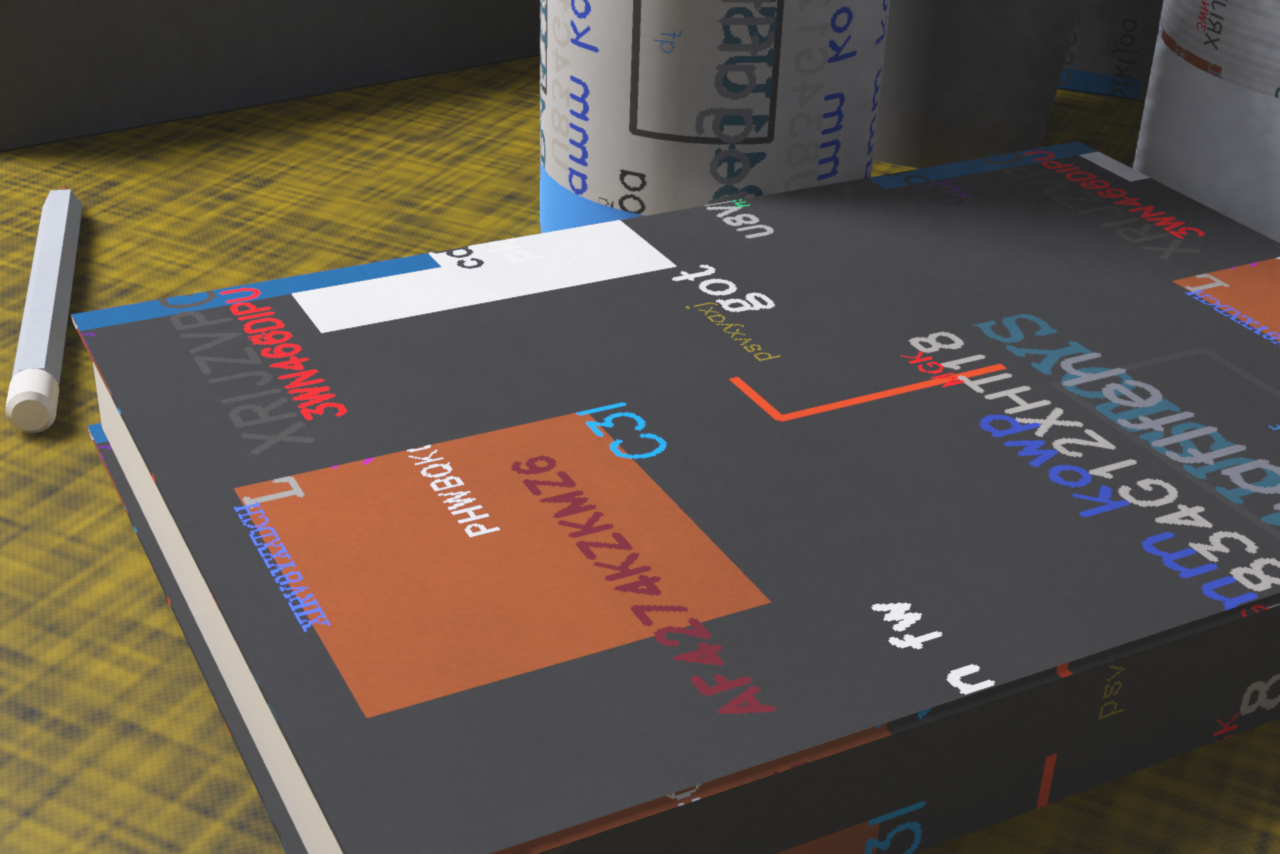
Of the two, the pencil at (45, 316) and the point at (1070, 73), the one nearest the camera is the pencil at (45, 316).
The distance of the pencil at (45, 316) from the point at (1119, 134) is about 0.253 m.
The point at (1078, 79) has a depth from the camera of 0.439 m.
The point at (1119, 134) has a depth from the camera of 0.415 m.
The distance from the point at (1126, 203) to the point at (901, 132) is 0.077 m.
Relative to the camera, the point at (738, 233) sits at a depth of 0.303 m.
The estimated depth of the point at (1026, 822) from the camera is 0.205 m.
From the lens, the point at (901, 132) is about 0.387 m away.
